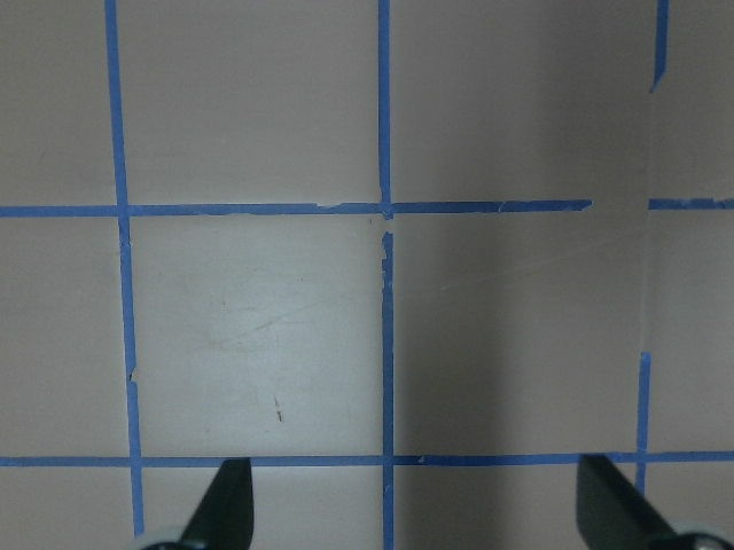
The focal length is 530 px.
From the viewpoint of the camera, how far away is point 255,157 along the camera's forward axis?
480 millimetres

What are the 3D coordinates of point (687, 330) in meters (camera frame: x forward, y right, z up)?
(0.493, 0.295, -0.050)

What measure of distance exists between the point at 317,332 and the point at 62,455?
27.4cm

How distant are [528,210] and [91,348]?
0.425m

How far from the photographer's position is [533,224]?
0.484 meters

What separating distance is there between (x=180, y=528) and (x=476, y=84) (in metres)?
0.503

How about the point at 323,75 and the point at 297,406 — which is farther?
the point at 297,406

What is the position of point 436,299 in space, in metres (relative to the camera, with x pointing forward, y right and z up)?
(0.492, 0.061, -0.021)

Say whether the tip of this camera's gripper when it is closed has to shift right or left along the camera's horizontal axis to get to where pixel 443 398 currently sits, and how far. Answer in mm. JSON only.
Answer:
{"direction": "right", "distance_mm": 57}

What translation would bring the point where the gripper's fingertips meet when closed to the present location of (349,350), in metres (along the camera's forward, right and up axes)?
(0.337, -0.032, -0.011)

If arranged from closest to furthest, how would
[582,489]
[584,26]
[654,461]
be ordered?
[582,489] < [584,26] < [654,461]

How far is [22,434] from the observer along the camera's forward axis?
0.507 meters

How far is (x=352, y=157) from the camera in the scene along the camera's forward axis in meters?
0.479

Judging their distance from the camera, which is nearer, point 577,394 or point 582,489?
point 582,489

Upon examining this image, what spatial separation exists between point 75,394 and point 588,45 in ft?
1.868

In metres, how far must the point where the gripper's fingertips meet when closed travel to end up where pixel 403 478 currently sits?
0.375

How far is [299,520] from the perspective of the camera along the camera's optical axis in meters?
0.515

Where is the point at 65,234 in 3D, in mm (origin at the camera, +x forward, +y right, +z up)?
(487, -279, 39)

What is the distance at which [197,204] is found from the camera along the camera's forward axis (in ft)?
1.589

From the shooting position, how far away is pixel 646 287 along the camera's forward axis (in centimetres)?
48.9

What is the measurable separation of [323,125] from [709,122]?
1.130 feet

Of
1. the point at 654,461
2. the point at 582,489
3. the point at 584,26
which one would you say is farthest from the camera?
the point at 654,461

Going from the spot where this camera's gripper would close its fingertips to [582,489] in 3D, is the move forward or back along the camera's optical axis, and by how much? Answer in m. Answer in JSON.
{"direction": "back", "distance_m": 0.019}

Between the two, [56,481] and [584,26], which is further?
[56,481]

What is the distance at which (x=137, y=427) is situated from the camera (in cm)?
50.6

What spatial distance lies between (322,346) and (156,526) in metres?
0.242

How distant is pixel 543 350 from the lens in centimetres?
49.6
